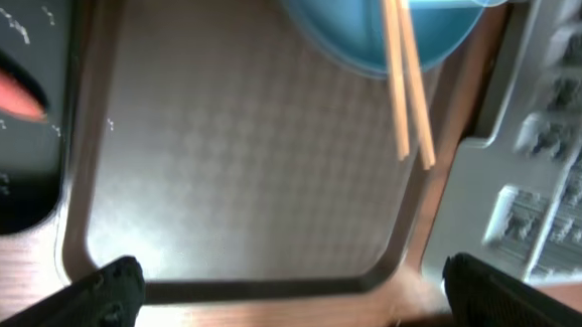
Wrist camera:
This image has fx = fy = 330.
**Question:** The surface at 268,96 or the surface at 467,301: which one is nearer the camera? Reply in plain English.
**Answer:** The nearer one is the surface at 467,301.

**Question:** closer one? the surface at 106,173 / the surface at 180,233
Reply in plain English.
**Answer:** The nearer one is the surface at 106,173.

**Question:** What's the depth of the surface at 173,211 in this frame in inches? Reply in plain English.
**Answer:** Approximately 9.2 in.

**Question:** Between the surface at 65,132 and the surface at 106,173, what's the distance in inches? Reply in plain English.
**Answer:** About 1.3 in apart.

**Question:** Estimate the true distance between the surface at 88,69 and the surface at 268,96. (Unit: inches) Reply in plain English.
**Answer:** Looks like 4.5 in.

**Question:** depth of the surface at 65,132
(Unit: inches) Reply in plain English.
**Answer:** It's about 7.6 in away.

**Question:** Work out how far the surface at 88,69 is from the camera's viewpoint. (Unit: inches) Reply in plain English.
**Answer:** I'd say 7.3 in.

